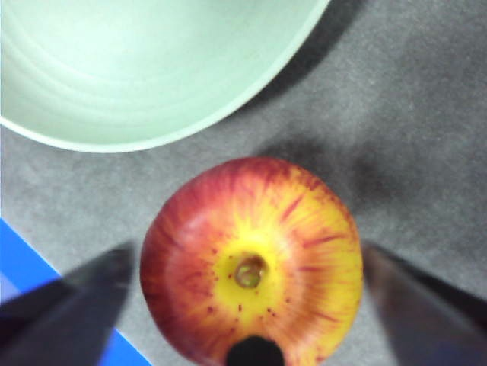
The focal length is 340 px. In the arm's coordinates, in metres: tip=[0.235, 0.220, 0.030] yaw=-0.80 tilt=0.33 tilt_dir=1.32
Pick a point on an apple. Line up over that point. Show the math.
Apple: at (251, 251)
Spot straight below the gripper: (249, 248)
Gap right in the image ≈ 0.007 m
Gap up in the image ≈ 0.009 m
Image right, in the arm's axes = (cos(yaw), sin(yaw)) = (cos(-0.80), sin(-0.80)) = (0.697, -0.717)
Image up, in the arm's axes = (-sin(yaw), cos(yaw)) = (0.717, 0.697)
Move = gap right * image right + gap up * image up = 0.007 * (0.697, -0.717) + 0.009 * (0.717, 0.697) = (0.011, 0.001) m
Target = tip + move = (0.235, 0.220) + (0.011, 0.001) = (0.246, 0.221) m
Distance to move = sqrt(0.011^2 + 0.001^2) = 0.011 m
Already lined up (within 0.02 m)? 0.011 < 0.02, so yes
